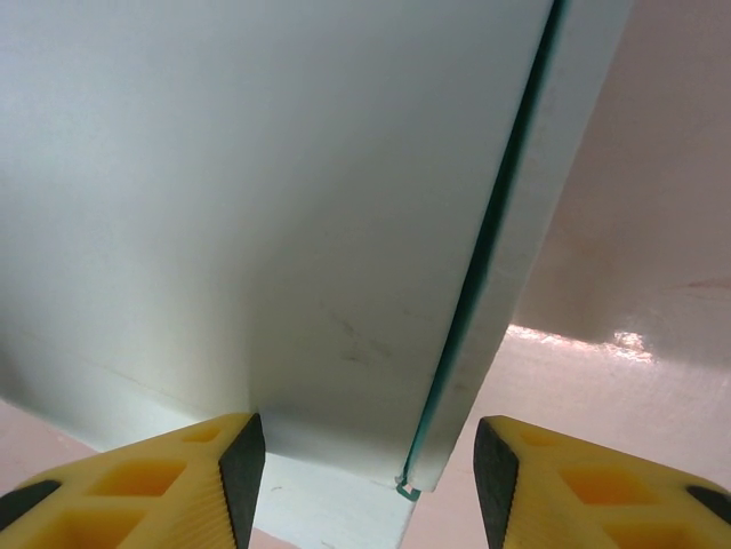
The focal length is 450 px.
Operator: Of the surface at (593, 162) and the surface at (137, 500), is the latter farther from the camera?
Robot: nope
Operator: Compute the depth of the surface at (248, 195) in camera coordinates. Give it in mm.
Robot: ~70 millimetres
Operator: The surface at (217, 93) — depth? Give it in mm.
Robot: ~65 millimetres
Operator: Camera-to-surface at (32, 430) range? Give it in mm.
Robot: ~225 millimetres
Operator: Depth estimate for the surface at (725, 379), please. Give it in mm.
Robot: ~100 millimetres
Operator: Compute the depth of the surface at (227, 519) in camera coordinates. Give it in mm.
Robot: ~74 millimetres
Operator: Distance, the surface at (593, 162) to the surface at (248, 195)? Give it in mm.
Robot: ~70 millimetres
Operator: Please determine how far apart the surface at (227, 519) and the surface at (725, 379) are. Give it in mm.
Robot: ~108 millimetres
